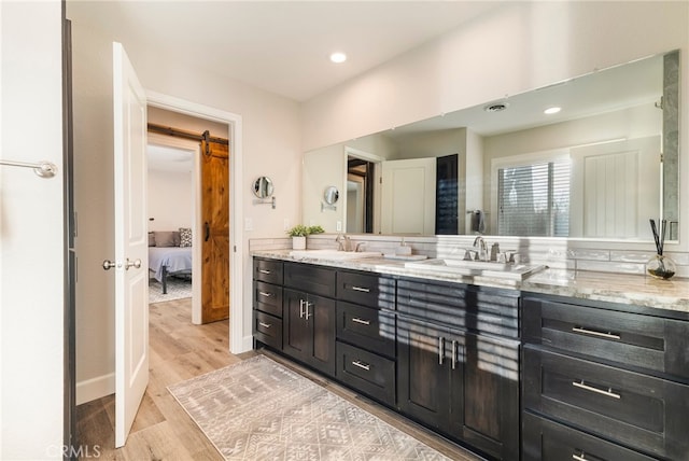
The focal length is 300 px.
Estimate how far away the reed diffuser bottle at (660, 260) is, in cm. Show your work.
Opposite edges: (664, 219), (660, 278)
Actual span: about 26.7 cm
Span in pixels = sqrt((664 - 660)^2 + (278 - 219)^2) = 59 px
Depth = focal length * actual span / span in pixels = 300 * 26.7 / 59 = 135.8 cm
